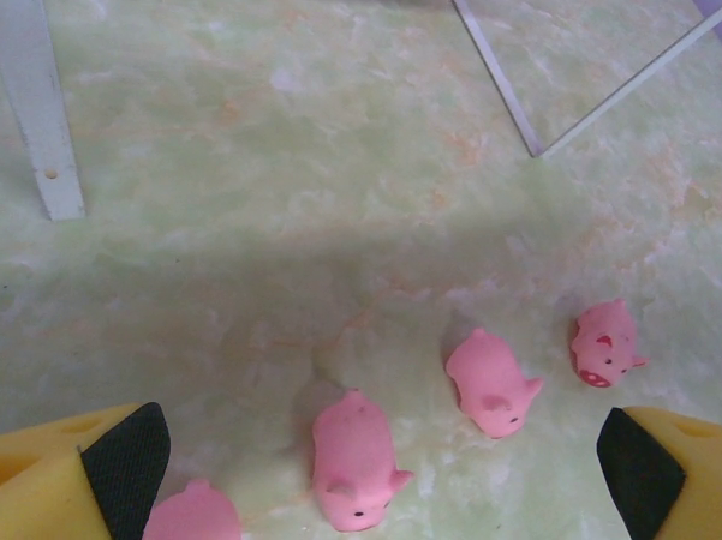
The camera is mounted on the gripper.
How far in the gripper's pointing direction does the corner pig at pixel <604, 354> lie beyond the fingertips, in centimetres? 12.4 centimetres
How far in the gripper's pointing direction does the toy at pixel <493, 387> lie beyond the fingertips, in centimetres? 8.4 centimetres
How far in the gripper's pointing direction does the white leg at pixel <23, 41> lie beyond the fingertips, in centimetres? 5.0 centimetres
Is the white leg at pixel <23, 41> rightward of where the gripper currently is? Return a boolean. false
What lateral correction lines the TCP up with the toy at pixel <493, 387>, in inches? right 1.9 inches
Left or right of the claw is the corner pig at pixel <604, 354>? right
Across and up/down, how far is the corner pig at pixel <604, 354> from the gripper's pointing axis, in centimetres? right 11.5 centimetres and down 9.6 centimetres
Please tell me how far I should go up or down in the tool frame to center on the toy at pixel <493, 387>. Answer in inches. down 3.2 inches
